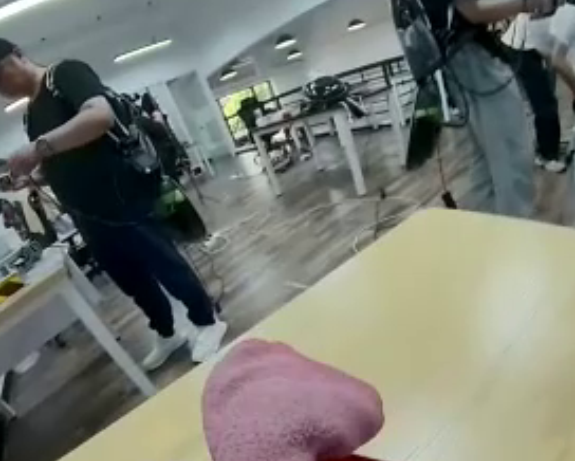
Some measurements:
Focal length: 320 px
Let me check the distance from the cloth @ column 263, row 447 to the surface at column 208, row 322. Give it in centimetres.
152.7 centimetres
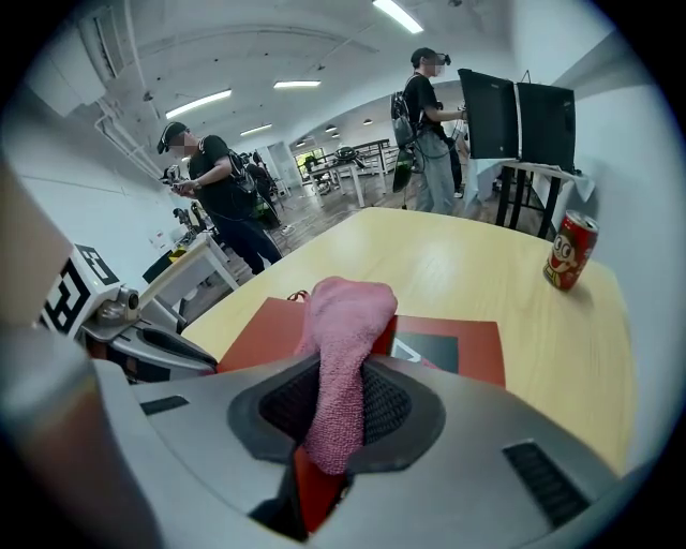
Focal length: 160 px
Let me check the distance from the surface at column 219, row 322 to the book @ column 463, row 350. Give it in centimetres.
36.2 centimetres
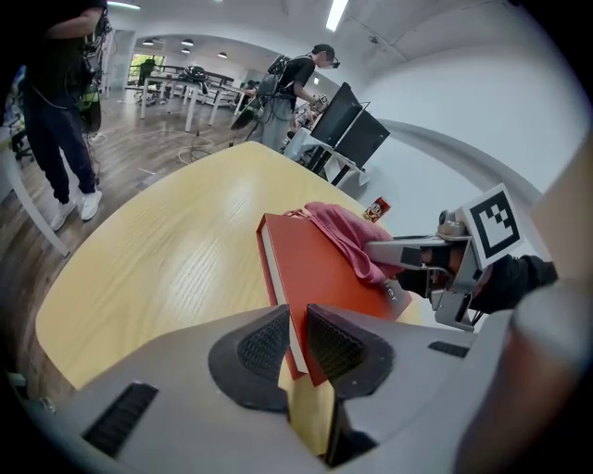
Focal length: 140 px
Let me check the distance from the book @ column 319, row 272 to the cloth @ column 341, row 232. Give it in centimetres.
7.5 centimetres
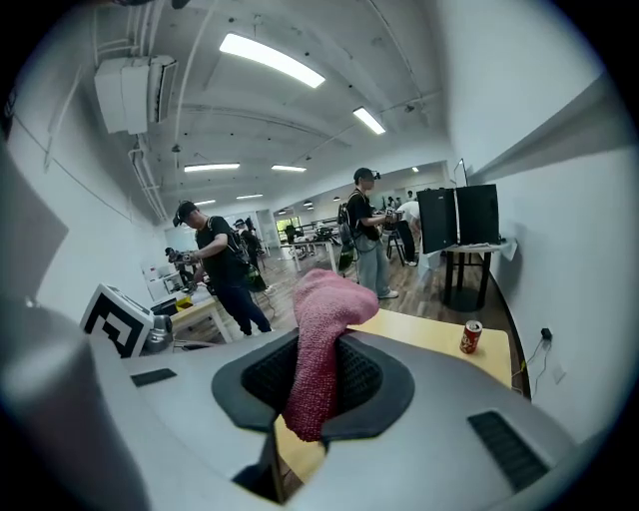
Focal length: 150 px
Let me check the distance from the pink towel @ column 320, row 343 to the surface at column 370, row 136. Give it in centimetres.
526.8 centimetres
